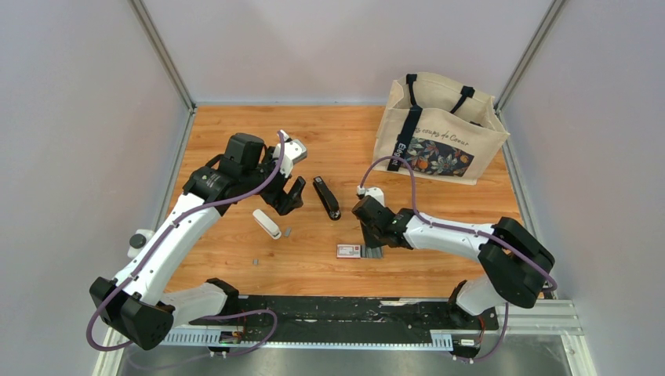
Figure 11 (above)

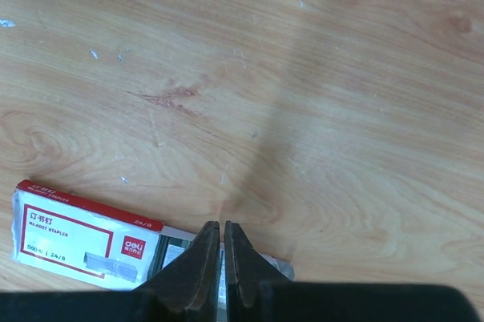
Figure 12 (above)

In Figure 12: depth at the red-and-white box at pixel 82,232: 15.7 cm.
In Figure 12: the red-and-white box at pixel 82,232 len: 6.6 cm.
